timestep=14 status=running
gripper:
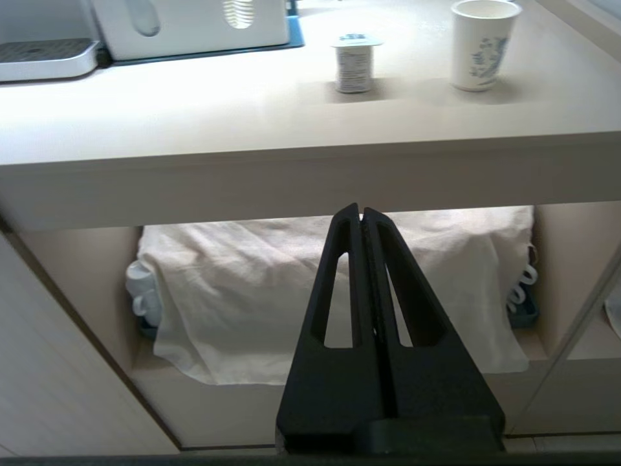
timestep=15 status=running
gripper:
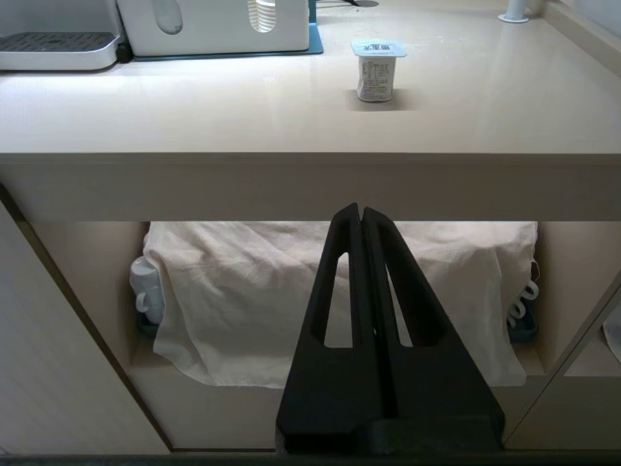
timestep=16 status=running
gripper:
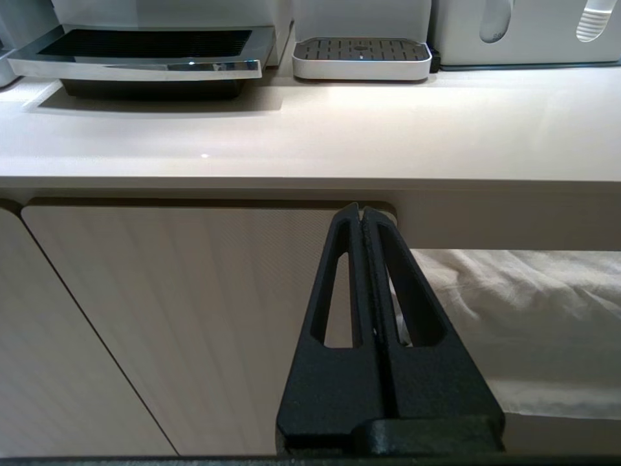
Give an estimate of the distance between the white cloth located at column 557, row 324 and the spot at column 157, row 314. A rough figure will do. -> 663mm.
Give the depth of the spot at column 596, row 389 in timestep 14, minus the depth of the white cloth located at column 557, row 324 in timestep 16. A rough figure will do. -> 127mm.
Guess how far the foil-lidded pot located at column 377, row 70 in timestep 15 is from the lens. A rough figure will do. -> 511mm.
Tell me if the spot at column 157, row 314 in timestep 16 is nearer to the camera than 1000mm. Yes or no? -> Yes.
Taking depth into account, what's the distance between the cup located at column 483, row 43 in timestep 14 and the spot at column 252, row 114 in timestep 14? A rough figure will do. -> 277mm.
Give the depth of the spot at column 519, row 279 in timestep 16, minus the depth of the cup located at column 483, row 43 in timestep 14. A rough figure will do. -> 253mm.
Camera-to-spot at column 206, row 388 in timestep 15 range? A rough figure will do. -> 835mm.
